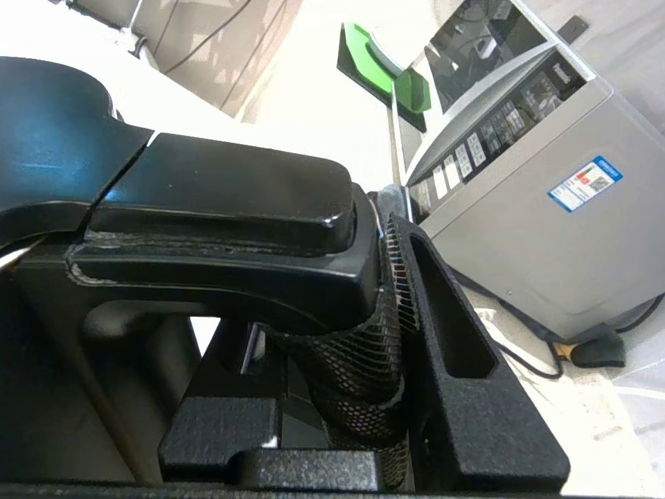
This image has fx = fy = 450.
**Question:** What is the distance between the camera and point (562, 110), in centimetres? Tell me briefly.
**Answer:** Close to 47.0 cm.

**Question:** Which is closer to the camera if you compare point (532, 299) and point (562, 210)? Answer in a sentence.
**Answer:** Pretty sure it's point (562, 210).

**Question:** Estimate how far from the lens point (123, 84) is. Give it in centimetres. Tell me briefly.
**Answer:** Roughly 45.8 cm.

